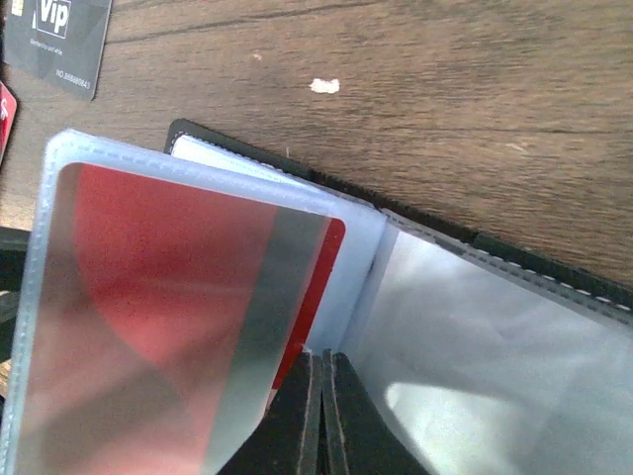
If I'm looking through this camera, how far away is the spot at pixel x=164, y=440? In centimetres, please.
Around 8.3 cm
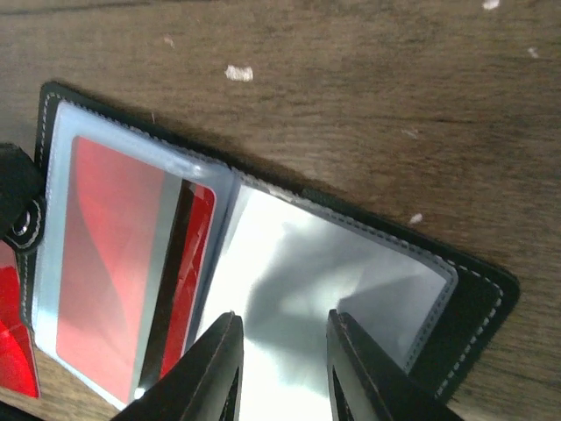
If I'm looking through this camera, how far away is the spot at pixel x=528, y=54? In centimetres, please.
Around 7.2 cm
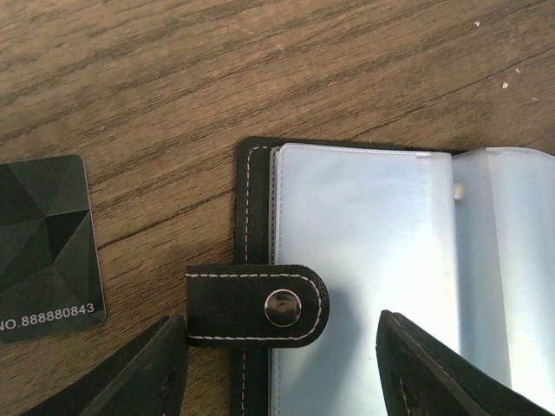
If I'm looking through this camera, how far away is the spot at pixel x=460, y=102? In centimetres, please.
Around 13.0 cm
